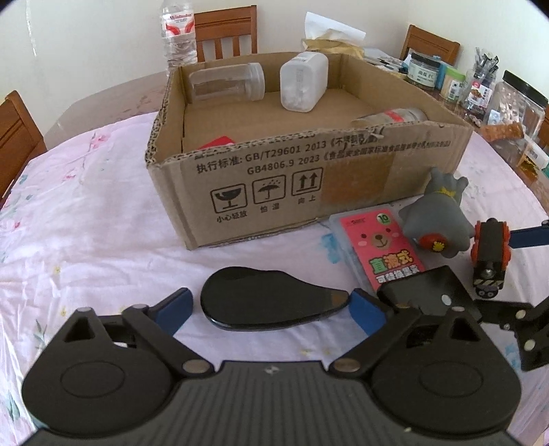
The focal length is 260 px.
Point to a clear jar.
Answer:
(226, 84)

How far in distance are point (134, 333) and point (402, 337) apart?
0.09 meters

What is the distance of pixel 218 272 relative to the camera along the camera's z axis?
152 millimetres

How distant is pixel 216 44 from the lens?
91.4 centimetres

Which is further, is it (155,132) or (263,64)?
(263,64)

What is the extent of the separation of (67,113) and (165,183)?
56.9cm

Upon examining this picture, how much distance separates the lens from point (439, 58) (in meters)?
0.41

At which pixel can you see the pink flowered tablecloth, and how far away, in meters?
[86, 223], 0.186 meters

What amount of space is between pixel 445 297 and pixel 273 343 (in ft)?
0.34

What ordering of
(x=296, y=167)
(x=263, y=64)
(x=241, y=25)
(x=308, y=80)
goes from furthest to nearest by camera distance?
(x=241, y=25) → (x=263, y=64) → (x=308, y=80) → (x=296, y=167)

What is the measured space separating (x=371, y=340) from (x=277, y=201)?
0.349 ft

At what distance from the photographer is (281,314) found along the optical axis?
134 mm

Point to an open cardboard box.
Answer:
(309, 178)

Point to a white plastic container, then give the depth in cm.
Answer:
(302,82), 24.9 cm

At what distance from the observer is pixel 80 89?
0.85 metres

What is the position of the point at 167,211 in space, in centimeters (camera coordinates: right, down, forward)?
(-6.1, -1.1, 14.0)

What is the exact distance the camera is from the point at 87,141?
284 mm

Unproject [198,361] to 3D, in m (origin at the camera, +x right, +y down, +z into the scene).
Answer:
(-0.020, 0.036, 0.062)

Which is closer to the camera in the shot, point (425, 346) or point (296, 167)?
point (425, 346)

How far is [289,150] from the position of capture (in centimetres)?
13.0

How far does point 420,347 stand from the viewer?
0.06 metres
